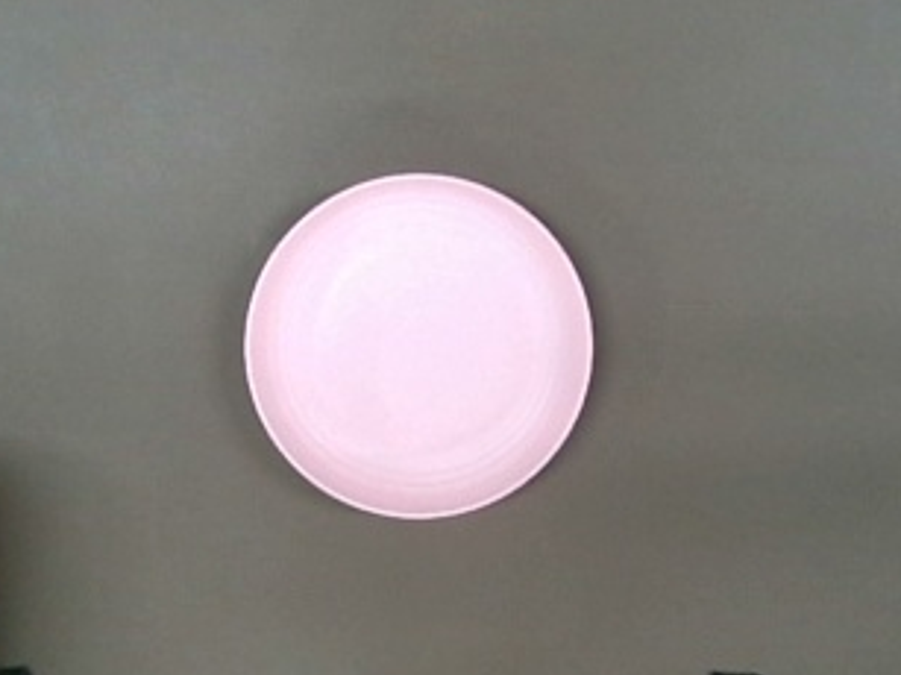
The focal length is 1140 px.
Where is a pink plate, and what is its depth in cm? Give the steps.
Pixel: (418, 344)
Opposite edges: (245, 346), (594, 346)
Span in pixels = 594 - 245 = 349 px
Actual span ≈ 20.3 cm
Distance from the camera = focal length × actual span / span in pixels = 1140 × 20.3 / 349 = 66.3 cm
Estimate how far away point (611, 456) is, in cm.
68.8
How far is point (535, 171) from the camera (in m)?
0.671
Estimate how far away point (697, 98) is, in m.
0.667
